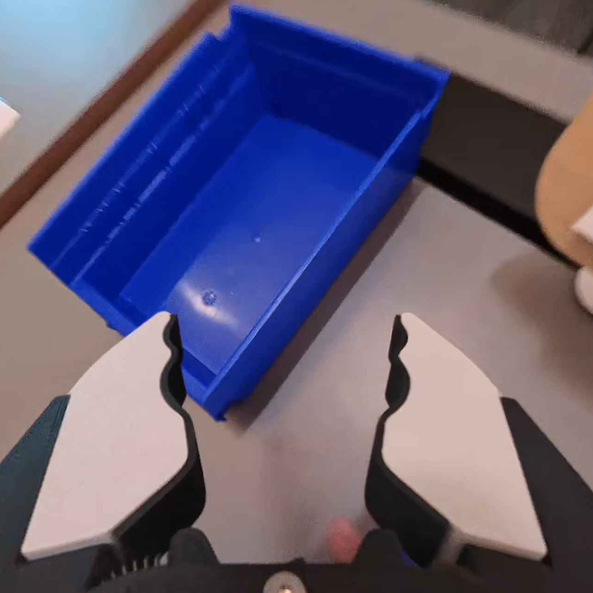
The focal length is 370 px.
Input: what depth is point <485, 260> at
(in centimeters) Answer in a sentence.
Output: Point <485, 260> is at a depth of 32.8cm.
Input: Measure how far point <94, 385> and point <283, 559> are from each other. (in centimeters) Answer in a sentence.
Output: Taking depth into account, point <94, 385> and point <283, 559> are 26.6cm apart.
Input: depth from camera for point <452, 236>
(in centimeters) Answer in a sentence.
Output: The distance from the camera to point <452, 236> is 34.3cm.
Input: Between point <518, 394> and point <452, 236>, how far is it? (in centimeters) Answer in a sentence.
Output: From point <452, 236> to point <518, 394> it is 14.3cm.
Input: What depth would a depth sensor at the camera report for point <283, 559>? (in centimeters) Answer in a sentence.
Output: Point <283, 559> appears at a camera distance of 27.3cm.
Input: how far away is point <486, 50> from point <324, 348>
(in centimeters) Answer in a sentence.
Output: Measured in 3D, the distance from point <324, 348> to point <486, 50> is 34.2cm.
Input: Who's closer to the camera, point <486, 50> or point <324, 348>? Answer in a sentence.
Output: In the depth comparison of point <486, 50> and point <324, 348>, the closer one is point <324, 348>.
